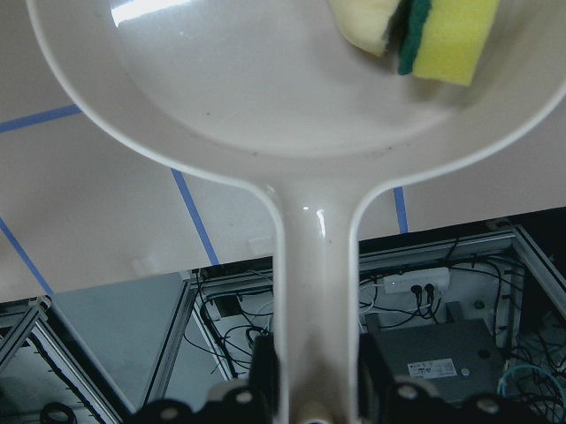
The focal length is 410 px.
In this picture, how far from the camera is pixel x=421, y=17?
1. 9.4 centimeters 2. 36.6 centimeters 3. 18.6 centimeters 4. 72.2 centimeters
3. 18.6 centimeters
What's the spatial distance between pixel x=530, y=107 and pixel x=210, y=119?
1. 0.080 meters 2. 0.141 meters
2. 0.141 meters
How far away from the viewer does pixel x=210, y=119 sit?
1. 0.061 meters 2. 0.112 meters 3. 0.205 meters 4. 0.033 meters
3. 0.205 meters
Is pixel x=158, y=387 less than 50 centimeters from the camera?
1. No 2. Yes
1. No
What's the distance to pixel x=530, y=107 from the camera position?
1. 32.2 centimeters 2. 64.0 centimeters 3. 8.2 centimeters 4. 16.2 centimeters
4. 16.2 centimeters
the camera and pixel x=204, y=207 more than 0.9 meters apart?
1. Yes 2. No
2. No
